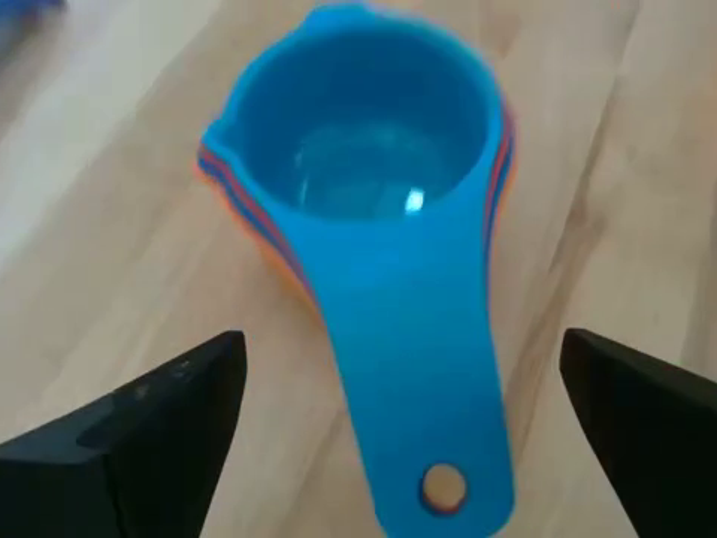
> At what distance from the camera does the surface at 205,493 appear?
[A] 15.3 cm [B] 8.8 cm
B
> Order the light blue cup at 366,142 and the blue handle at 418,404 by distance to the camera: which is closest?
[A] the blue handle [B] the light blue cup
A
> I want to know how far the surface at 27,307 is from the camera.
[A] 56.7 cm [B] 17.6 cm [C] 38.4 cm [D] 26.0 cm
B
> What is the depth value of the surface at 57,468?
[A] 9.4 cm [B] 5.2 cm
B
